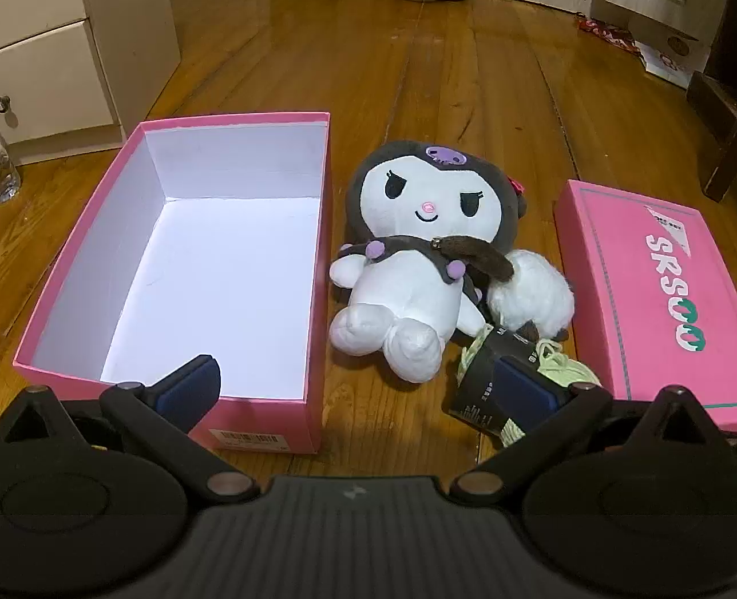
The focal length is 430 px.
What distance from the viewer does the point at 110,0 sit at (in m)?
0.327

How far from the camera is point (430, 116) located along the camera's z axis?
546 millimetres

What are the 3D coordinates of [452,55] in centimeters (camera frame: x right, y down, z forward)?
(15.9, -44.1, 67.6)

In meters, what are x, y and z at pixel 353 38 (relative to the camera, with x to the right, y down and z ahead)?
(-0.025, -0.494, 0.700)

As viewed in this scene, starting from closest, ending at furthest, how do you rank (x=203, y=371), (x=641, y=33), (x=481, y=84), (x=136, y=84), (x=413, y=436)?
1. (x=203, y=371)
2. (x=413, y=436)
3. (x=136, y=84)
4. (x=481, y=84)
5. (x=641, y=33)

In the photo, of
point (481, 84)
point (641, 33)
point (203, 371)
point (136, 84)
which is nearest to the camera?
point (203, 371)

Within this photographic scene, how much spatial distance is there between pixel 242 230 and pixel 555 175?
0.383 m

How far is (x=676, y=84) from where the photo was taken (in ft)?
2.403

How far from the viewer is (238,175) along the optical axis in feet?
1.276

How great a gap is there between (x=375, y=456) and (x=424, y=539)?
24.4 centimetres

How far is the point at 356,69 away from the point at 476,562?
27.59 inches

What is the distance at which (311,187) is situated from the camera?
40.1 cm

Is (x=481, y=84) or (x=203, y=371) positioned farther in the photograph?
(x=481, y=84)

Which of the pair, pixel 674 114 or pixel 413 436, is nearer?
pixel 413 436

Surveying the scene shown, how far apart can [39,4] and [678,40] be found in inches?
54.64

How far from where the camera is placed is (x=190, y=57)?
630 millimetres

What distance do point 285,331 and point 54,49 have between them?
0.420m

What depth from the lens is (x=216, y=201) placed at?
0.404 metres

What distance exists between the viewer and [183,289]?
34.2cm

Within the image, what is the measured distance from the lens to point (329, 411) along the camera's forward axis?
299 mm

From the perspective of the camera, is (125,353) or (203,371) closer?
(203,371)

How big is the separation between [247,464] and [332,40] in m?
0.730

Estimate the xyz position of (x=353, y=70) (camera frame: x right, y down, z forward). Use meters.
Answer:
(-0.022, -0.366, 0.613)
